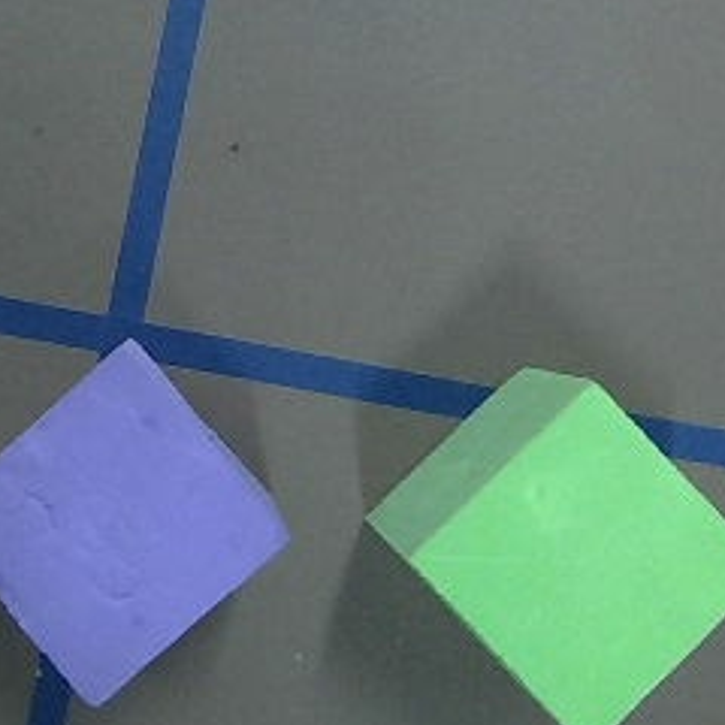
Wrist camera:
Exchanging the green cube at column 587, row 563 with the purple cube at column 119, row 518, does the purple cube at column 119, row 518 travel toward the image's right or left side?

right

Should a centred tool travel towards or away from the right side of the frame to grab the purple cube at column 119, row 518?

away from

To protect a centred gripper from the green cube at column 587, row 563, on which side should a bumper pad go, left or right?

right

